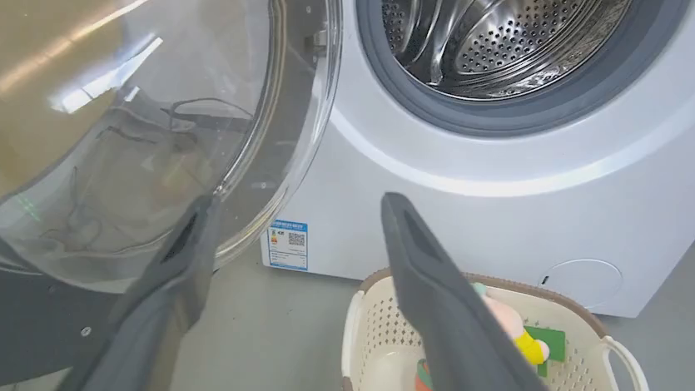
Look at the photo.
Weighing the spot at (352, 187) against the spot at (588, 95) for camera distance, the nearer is the spot at (588, 95).
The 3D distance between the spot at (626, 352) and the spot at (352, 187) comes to 36.3 cm.
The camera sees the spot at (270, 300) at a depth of 69.2 cm.
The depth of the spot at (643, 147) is 50.4 cm.
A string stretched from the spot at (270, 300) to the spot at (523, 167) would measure 44.5 cm.
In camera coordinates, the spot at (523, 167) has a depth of 54.8 cm.
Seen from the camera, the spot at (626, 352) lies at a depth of 45.8 cm.
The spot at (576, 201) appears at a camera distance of 55.0 cm.
